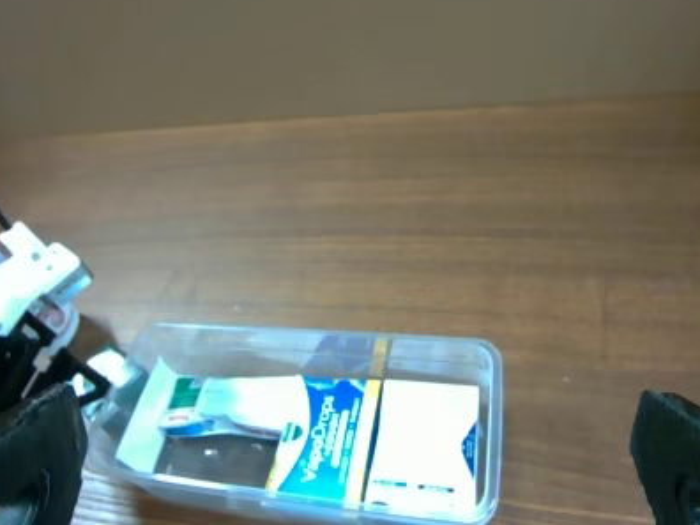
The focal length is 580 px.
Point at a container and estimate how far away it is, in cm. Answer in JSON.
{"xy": [211, 471], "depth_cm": 50.7}
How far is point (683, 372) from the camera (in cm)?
48.7
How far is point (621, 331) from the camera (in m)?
0.524
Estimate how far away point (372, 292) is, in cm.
61.3
